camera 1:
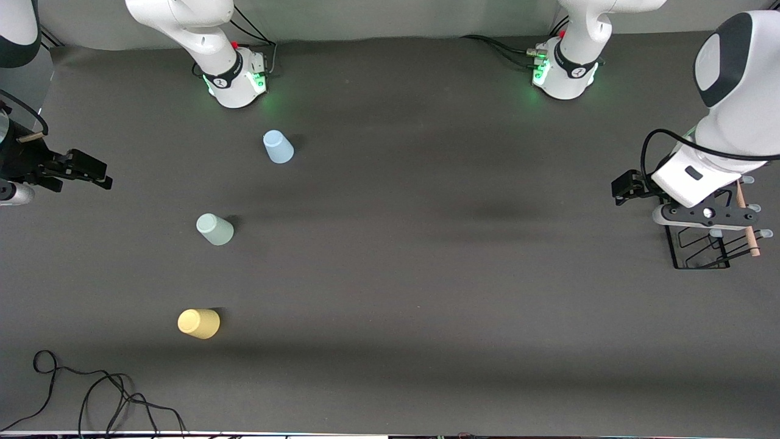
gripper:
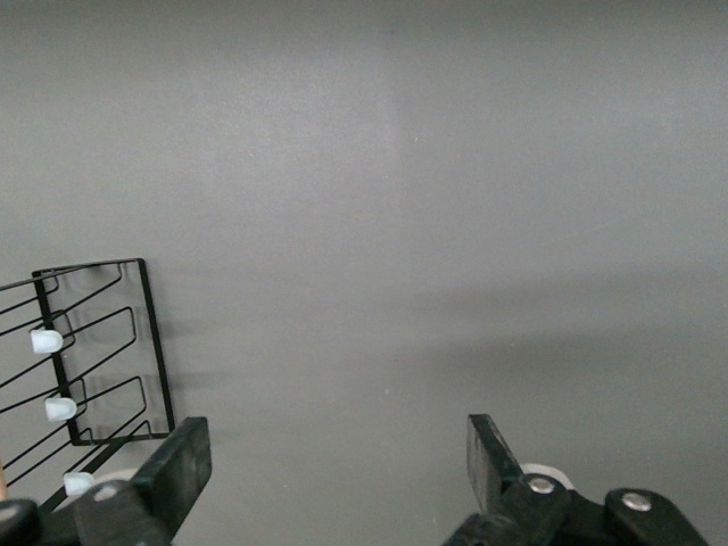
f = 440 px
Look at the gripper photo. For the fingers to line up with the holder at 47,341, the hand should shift 26.7 cm left.
